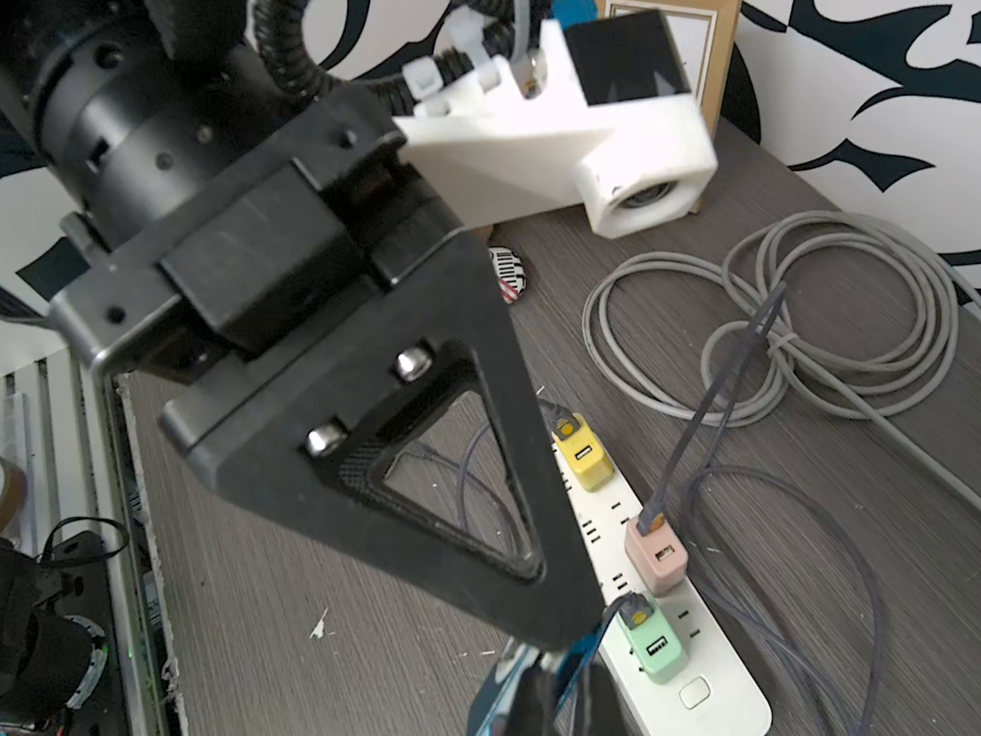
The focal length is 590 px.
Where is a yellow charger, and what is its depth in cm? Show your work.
Location: (580, 446)
Opposite edges: (560, 416), (602, 483)
Size in the image = √((602 − 560)² + (483 − 416)²) = 79 px
Physical size ≈ 5.5 cm
Distance from the camera = focal length × physical size ÷ size in the image = 590 × 5.5 ÷ 79 = 41.1 cm
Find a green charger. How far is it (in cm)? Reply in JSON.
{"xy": [651, 634], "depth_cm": 34.7}
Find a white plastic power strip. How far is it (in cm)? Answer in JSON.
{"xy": [704, 716], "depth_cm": 36.5}
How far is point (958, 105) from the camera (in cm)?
50.2
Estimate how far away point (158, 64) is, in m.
0.127
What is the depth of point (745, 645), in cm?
40.9
